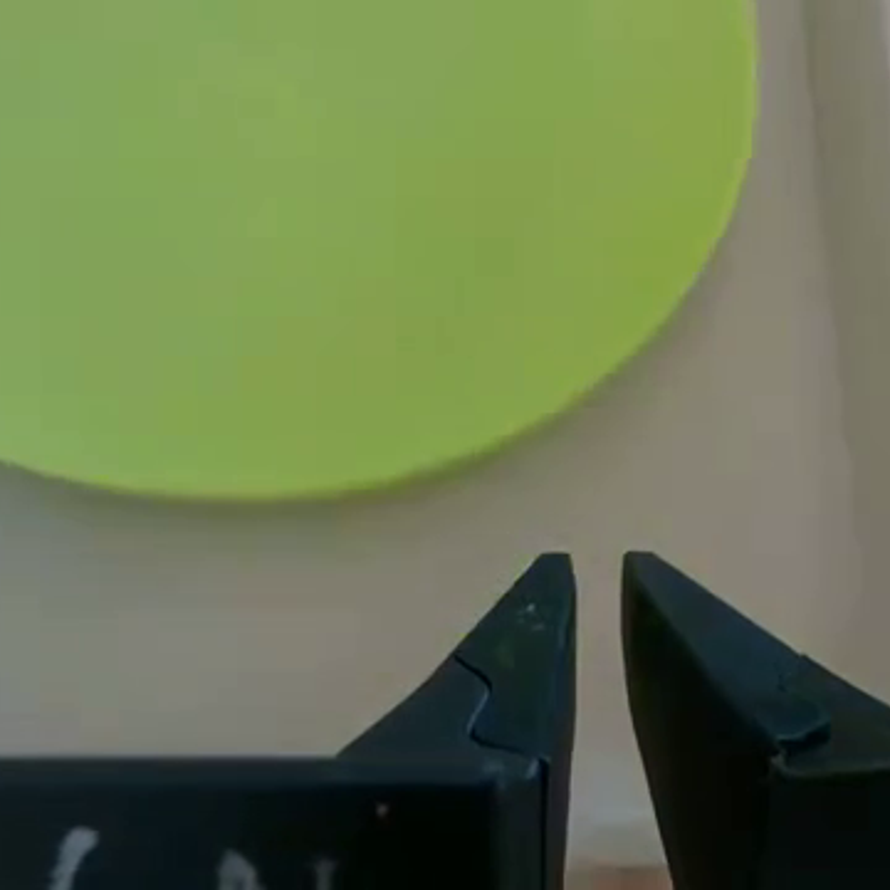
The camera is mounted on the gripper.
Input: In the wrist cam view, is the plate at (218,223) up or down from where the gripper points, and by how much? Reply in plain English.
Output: According to the wrist camera, the plate at (218,223) sits relative to the claw's center line at 4 centimetres up.
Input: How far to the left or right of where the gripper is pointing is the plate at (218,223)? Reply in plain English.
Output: Centering the tool tip on the plate at (218,223) calls for a sideways translation of 8 centimetres left.
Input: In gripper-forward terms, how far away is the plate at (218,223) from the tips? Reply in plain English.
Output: Depth-wise, along the approach, the plate at (218,223) lies in front of the fingers by 10 centimetres.
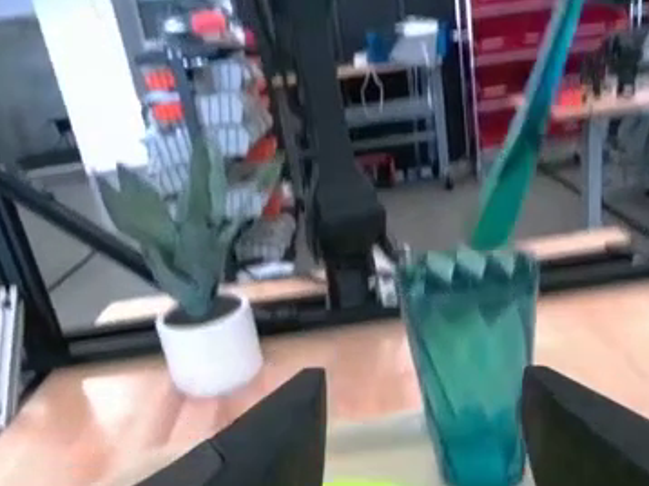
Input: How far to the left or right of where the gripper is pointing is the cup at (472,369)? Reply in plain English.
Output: Centering the tool tip on the cup at (472,369) calls for a sideways translation of 5 centimetres right.
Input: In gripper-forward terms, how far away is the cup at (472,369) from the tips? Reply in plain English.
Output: Depth-wise, along the approach, the cup at (472,369) lies in front of the fingers by 23 centimetres.
